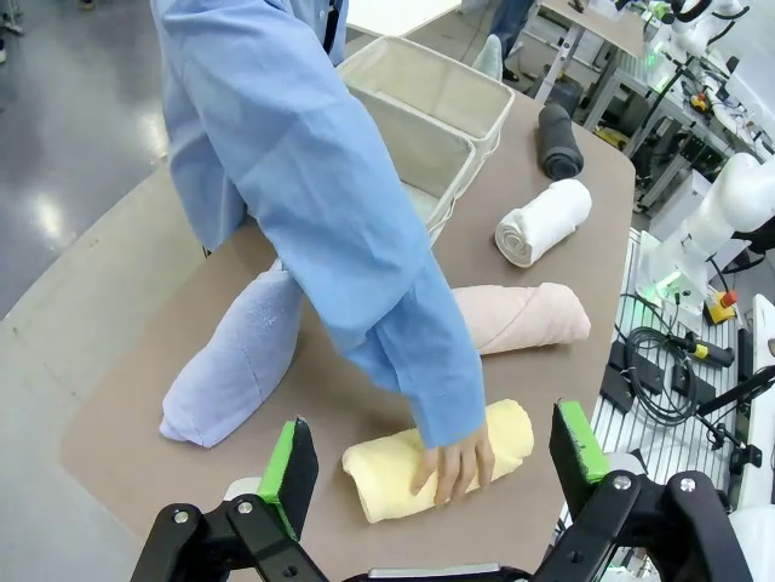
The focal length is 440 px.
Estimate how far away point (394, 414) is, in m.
0.533
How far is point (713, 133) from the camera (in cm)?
168.1
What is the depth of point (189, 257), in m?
1.566
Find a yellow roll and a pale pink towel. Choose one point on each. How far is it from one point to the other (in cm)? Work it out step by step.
Yellow roll: at (380, 466), depth ≈ 42.7 cm
Pale pink towel: at (506, 318), depth ≈ 55.4 cm
Gap in the image plane ≈ 21.7 cm
Depth gap = 55.4 − 42.7 = 12.7 cm
Straight-line distance = √(gap in the image plane² + depth gap²) = √(21.7² + 12.7²) = 25.1 cm
